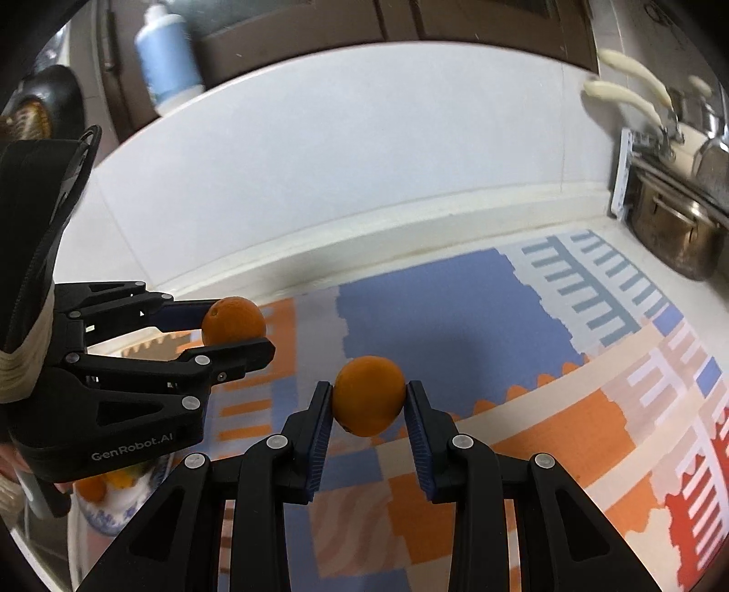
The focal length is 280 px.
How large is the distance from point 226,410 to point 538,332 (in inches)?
11.15

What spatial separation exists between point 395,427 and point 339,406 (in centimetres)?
9.7

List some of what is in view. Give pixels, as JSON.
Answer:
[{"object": "plate", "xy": [112, 517]}]

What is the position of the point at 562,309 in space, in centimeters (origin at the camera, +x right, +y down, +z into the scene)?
(18.7, -0.4, 22.5)

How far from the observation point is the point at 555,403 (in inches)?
6.55

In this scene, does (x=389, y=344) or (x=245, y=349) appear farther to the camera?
(x=389, y=344)

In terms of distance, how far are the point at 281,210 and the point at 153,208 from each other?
0.156m

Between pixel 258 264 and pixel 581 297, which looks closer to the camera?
pixel 581 297

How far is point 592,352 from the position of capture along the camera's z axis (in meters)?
0.184

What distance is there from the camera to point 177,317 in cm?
13.6

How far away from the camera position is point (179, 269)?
0.290 metres

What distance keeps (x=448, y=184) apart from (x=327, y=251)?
15.9 cm

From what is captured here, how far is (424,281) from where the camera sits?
0.286 meters

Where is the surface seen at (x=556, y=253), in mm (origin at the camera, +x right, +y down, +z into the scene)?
(228, -73, 281)

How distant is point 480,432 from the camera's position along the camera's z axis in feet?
0.550

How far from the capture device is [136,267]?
0.268 m

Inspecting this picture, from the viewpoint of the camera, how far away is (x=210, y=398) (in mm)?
227
